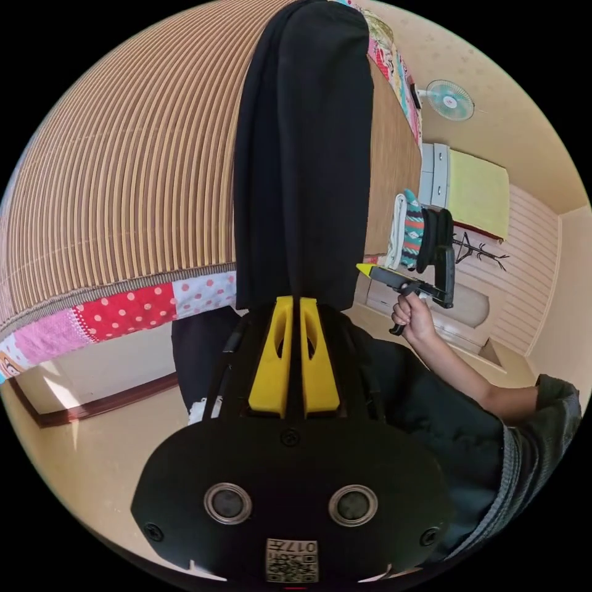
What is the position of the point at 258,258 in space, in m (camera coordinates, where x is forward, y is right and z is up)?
(0.214, -0.052, 0.055)

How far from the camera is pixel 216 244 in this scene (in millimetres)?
171

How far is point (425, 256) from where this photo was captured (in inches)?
26.33

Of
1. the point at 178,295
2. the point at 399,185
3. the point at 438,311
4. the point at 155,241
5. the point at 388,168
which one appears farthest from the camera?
the point at 438,311

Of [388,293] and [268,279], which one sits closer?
[268,279]

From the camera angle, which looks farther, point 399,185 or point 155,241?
point 399,185

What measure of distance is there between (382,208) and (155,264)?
2.189ft

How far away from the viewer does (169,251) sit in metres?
0.14

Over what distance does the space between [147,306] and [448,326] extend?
3.26m

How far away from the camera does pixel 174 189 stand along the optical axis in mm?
117

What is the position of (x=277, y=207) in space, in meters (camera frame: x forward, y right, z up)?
(0.201, -0.028, 0.119)

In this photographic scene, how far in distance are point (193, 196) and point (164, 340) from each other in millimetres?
844

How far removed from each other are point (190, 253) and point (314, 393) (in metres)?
0.17

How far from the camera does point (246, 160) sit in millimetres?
148

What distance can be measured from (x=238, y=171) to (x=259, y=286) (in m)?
0.15

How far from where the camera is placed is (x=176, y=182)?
0.12 metres

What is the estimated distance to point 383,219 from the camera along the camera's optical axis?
1.906 feet

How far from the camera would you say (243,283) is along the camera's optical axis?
0.21 meters

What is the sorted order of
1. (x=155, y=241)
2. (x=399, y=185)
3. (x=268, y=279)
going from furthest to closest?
1. (x=399, y=185)
2. (x=268, y=279)
3. (x=155, y=241)

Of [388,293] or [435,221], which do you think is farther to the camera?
[388,293]

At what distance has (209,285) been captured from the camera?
0.610 ft

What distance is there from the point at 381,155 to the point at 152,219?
621mm

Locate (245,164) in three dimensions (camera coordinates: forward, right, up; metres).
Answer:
(0.150, -0.059, 0.150)
